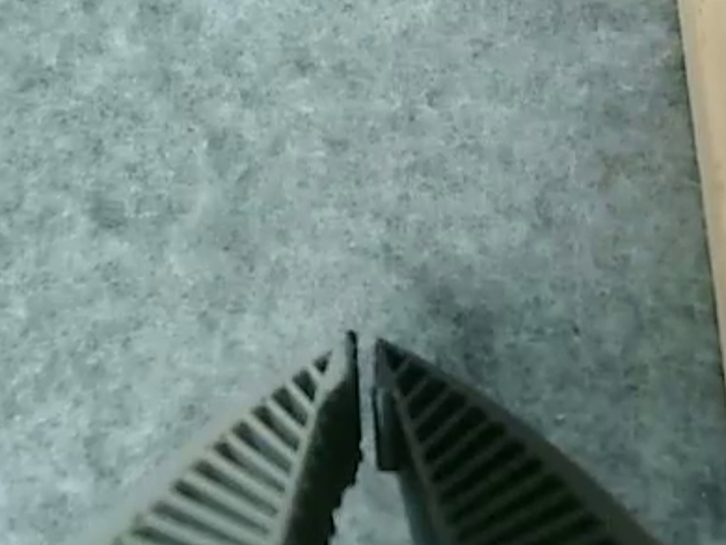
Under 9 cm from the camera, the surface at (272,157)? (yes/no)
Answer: No.
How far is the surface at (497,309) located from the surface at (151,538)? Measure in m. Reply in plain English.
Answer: A straight line from the surface at (497,309) to the surface at (151,538) would be 0.078 m long.
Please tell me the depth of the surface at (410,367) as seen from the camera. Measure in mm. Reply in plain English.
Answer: Relative to the camera, the surface at (410,367) sits at a depth of 122 mm.
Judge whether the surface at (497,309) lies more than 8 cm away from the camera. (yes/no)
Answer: Yes.
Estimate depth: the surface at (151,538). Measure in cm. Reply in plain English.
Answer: From the lens, the surface at (151,538) is about 9.2 cm away.
